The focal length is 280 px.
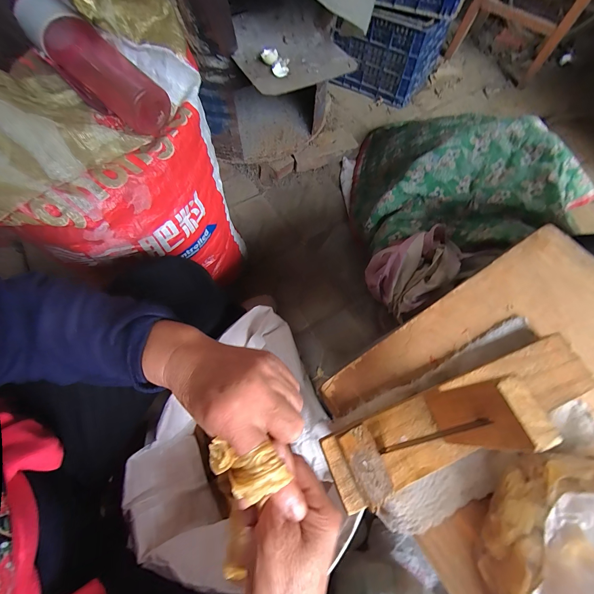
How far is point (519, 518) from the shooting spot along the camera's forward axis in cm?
23.2

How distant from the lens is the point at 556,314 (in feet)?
1.120

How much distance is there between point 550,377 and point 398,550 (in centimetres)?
56.9

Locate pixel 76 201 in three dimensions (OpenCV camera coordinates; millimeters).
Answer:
(-264, -115, 328)

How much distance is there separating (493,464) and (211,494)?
0.452 m

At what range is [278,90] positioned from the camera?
62.2 cm

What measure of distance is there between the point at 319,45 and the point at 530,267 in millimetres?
724

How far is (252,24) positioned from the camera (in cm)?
69.4

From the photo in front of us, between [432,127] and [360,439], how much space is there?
3.058ft

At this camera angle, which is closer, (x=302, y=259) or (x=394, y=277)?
(x=394, y=277)

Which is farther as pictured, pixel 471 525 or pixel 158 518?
pixel 158 518

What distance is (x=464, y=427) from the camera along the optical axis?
227 millimetres

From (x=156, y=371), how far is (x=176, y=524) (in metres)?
0.333

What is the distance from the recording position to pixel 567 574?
0.605 ft

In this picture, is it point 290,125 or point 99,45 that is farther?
point 290,125

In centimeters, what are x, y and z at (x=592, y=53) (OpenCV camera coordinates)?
(141.1, -116.9, 134.4)

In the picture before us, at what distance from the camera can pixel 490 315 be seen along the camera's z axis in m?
0.335

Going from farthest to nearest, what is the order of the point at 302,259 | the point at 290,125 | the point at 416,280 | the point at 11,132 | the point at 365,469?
the point at 290,125 > the point at 302,259 > the point at 416,280 > the point at 11,132 > the point at 365,469

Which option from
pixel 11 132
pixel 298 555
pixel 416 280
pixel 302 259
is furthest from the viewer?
pixel 302 259

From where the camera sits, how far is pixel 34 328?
24.6cm

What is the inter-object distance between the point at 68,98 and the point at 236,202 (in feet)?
1.978

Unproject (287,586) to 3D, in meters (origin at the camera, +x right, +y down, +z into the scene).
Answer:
(-0.006, 0.176, 0.179)

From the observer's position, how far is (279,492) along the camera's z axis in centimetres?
19.0
